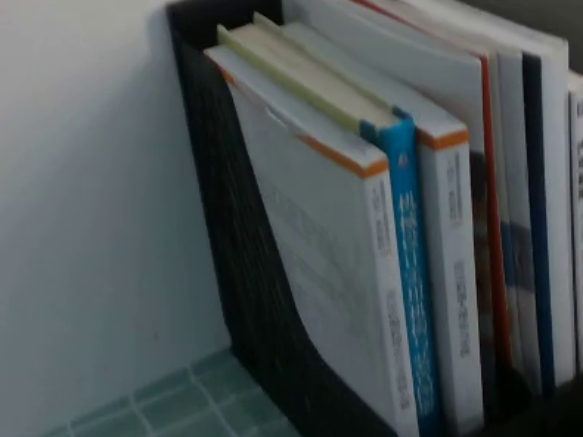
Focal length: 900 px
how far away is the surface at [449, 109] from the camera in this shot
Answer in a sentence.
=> The camera is 0.43 metres from the surface at [449, 109].
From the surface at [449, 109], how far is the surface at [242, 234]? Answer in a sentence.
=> That's roughly 0.20 metres.
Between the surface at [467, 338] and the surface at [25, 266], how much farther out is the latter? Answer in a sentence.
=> The surface at [25, 266] is 0.14 metres farther back.
